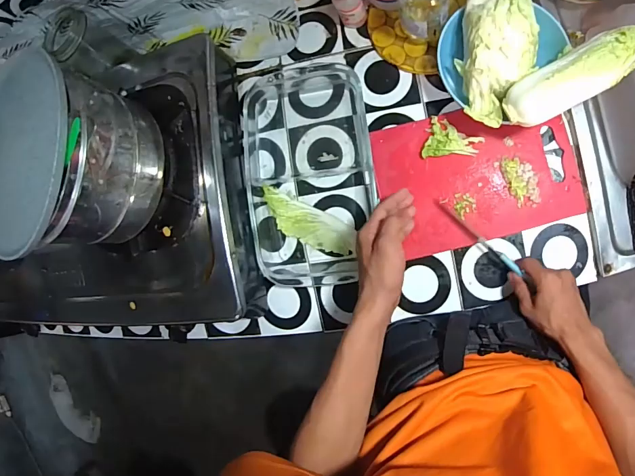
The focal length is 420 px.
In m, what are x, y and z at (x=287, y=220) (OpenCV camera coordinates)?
(-0.042, -0.023, 0.578)

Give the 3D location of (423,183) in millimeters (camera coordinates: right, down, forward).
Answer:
(141, -72, 540)

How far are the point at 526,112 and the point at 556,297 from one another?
218 millimetres

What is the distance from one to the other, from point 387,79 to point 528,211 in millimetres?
270

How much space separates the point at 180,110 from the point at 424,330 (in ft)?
1.332

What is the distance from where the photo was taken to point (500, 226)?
516mm

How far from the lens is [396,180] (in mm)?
551

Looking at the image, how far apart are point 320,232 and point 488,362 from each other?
28.4 centimetres

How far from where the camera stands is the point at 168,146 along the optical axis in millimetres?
531

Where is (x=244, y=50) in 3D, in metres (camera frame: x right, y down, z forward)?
(-0.126, -0.283, 0.600)

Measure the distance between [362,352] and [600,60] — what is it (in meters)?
0.407

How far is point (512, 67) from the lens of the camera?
40.4 centimetres

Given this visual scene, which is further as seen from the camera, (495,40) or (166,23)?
(166,23)

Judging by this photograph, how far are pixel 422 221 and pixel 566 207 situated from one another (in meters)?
0.201

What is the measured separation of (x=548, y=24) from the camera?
418mm

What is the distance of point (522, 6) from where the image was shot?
38.0 cm

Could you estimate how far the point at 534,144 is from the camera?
49.2 cm

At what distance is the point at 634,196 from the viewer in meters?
0.446

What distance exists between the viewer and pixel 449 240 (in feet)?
1.765
